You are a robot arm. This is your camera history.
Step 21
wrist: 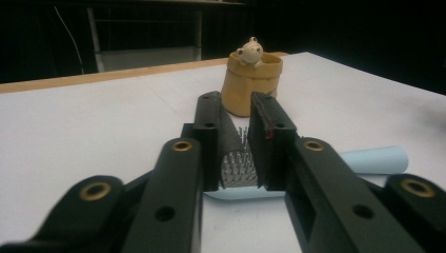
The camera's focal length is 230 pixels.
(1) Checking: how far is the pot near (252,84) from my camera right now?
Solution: 30.1 centimetres
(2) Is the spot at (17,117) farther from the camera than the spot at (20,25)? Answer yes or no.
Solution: no
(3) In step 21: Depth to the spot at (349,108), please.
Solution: 39.0 centimetres
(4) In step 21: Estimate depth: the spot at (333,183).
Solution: 6.1 centimetres
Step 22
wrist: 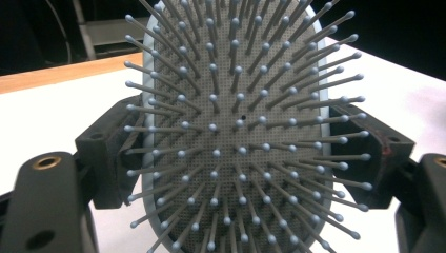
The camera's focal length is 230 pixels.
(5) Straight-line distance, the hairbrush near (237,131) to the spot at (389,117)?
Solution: 34.4 centimetres
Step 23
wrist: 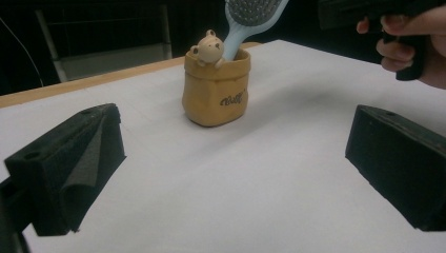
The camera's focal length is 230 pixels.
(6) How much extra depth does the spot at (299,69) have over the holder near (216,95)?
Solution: 21.5 centimetres
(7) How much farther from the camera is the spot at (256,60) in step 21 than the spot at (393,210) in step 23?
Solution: 9.7 centimetres
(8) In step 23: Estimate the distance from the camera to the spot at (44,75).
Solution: 133.4 centimetres
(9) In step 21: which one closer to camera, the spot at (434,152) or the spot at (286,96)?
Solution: the spot at (434,152)
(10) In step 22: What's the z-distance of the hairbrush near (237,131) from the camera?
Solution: 8.9 centimetres
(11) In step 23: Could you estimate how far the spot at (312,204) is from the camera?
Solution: 18.6 centimetres
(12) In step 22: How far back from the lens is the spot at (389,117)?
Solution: 33.5 centimetres
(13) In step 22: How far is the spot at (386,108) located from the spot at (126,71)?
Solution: 41.9 centimetres
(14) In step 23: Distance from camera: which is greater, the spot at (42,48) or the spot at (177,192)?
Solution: the spot at (42,48)
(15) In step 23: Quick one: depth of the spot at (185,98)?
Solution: 27.3 centimetres
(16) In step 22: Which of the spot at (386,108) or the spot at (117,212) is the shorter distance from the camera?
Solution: the spot at (117,212)
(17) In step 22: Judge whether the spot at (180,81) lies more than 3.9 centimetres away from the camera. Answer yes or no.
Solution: yes
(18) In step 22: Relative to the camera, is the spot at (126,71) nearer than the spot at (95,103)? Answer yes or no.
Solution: no
